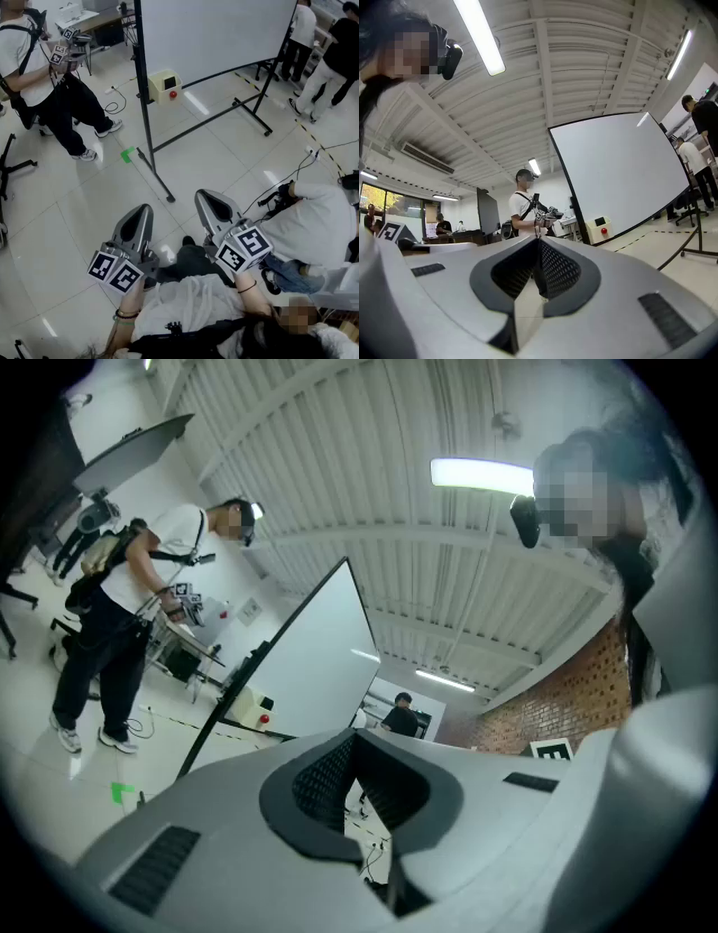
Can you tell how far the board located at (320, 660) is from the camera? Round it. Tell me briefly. 3 feet, roughly.
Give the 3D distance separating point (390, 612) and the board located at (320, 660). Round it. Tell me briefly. Looks like 9 feet.
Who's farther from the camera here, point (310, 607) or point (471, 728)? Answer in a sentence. Point (471, 728) is the farther one.
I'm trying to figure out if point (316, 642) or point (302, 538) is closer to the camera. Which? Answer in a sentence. The closer one is point (316, 642).
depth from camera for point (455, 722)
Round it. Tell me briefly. 12 feet from the camera.
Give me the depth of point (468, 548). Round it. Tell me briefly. Looks like 5 feet.
